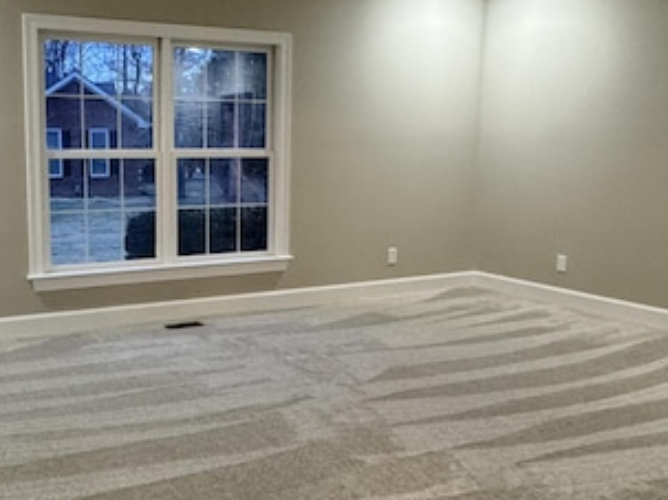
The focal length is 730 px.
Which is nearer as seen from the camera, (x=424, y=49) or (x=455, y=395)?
(x=455, y=395)

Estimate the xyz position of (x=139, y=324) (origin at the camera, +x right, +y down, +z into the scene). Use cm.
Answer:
(-130, 50, 474)

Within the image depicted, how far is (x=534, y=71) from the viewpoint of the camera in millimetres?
5802

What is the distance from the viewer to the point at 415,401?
3543mm

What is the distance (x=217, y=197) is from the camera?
5139 mm

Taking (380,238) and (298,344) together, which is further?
(380,238)

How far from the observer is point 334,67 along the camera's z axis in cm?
541

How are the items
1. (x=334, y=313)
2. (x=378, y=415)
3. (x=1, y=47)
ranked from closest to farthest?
(x=378, y=415)
(x=1, y=47)
(x=334, y=313)

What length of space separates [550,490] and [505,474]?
16 cm

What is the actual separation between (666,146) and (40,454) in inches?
167

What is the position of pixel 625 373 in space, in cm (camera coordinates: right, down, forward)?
(150, 65, 418)

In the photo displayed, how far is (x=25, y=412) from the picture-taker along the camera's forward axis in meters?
3.14

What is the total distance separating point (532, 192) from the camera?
19.4ft

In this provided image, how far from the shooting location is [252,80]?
519cm

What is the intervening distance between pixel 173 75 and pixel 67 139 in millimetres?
834

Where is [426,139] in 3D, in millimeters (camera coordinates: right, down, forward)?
(696, -879, 5979)

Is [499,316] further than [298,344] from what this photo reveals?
Yes

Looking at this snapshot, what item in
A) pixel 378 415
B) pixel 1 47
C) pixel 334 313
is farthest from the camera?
pixel 334 313

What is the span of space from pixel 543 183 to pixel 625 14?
1289 millimetres

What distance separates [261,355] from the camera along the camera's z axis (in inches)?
163

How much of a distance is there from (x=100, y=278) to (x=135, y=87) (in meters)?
1.28

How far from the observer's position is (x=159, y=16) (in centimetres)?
459

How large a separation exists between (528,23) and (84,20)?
10.9 feet
